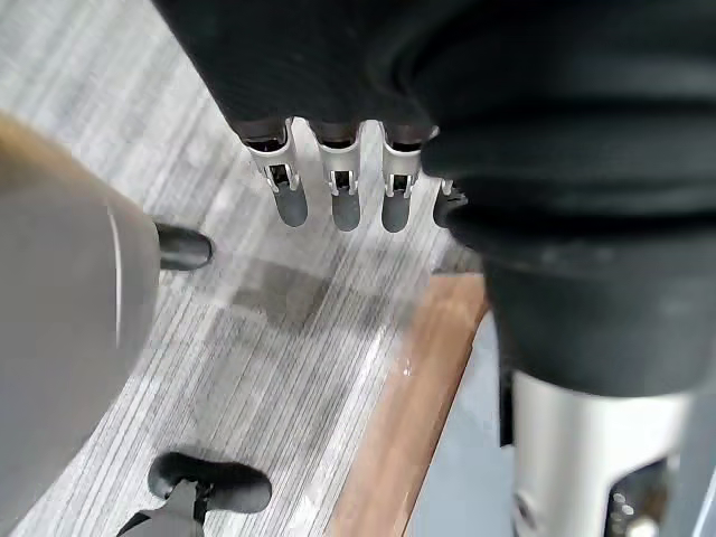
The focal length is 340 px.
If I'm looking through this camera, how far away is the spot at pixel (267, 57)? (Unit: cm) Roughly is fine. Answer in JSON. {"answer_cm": 7}
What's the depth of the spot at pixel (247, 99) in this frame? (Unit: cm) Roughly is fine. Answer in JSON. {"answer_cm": 9}
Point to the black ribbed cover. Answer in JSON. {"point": [582, 168]}
